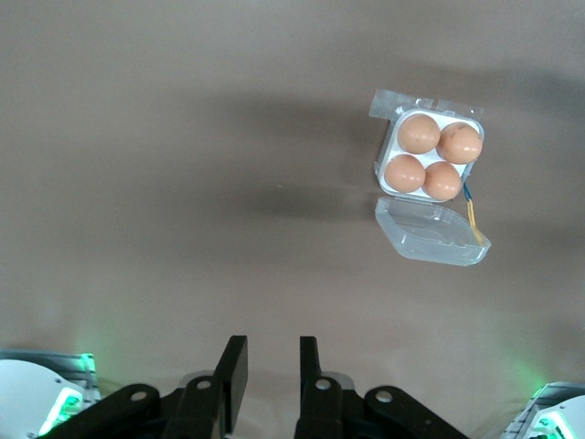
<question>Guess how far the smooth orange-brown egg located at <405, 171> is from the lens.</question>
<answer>15.1 in</answer>
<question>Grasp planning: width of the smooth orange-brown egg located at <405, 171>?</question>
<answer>1.7 in</answer>
